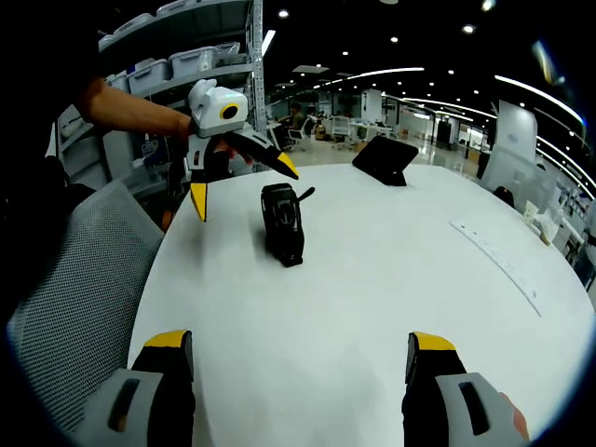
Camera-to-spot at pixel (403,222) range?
33.9 centimeters
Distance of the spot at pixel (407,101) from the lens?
418.5 centimeters
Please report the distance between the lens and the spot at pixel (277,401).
12.0 centimeters
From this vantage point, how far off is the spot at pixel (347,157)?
352.0 centimeters
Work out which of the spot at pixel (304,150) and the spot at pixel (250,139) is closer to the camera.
The spot at pixel (250,139)
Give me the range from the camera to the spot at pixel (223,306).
20.2 centimeters
